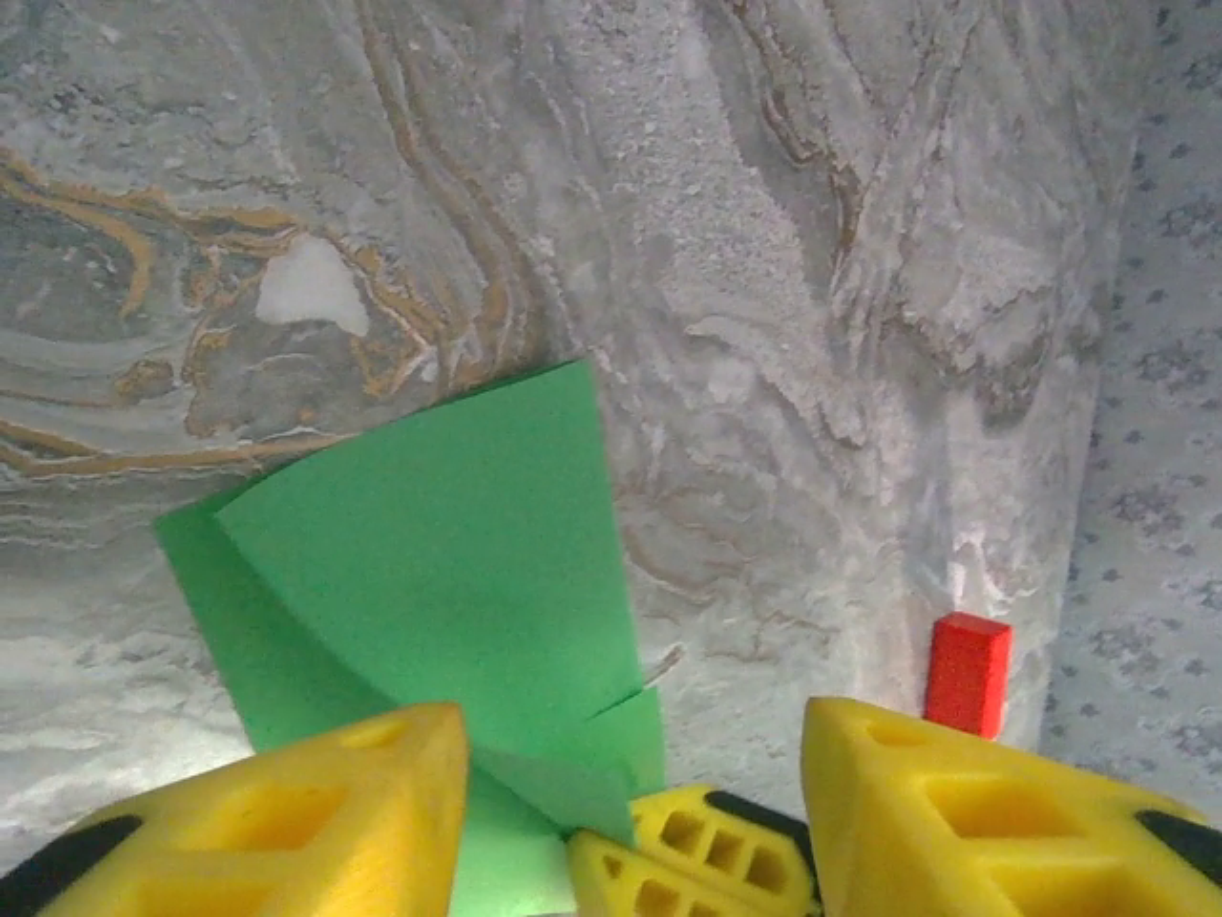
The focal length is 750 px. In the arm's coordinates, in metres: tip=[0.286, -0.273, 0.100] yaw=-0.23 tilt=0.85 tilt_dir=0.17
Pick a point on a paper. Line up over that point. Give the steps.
Paper: at (430, 558)
Spot straight below the gripper: (327, 591)
Offset right in the image ≈ 0.023 m
Offset up in the image ≈ 0.002 m
Image right, in the arm's axes = (cos(yaw), sin(yaw)) = (cos(-0.23), sin(-0.23)) = (0.974, -0.228)
Image up, in the arm's axes = (-sin(yaw), cos(yaw)) = (0.228, 0.974)
Move = offset right × image right + offset up × image up = 0.023 × (0.974, -0.228) + 0.002 × (0.228, 0.974) = (0.023, -0.003) m
New position = tip + move = (0.286, -0.273) + (0.023, -0.003) = (0.309, -0.276) m
Distance to move = √(0.023² + (-0.003)²) = 0.023 m
Lined up before the move (within 0.02 m)? 0.023 ≥ 0.02, so no
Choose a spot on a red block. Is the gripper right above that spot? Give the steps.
Red block: at (969, 660)
Spot straight below the gripper: (327, 591)
Offset right in the image ≈ 0.314 m
Offset up in the image ≈ -0.108 m
Image right, in the arm's axes = (cos(yaw), sin(yaw)) = (cos(-0.23), sin(-0.23)) = (0.974, -0.228)
Image up, in the arm's axes = (-sin(yaw), cos(yaw)) = (0.228, 0.974)
Move = offset right × image right + offset up × image up = 0.314 × (0.974, -0.228) + (-0.108) × (0.228, 0.974) = (0.281, -0.177) m
New position = tip + move = (0.286, -0.273) + (0.281, -0.177) = (0.567, -0.450) m
Distance to move = √(0.281² + (-0.177)²) = 0.332 m
Lined up (within 0.02 m)? 0.332 ≥ 0.02, so no
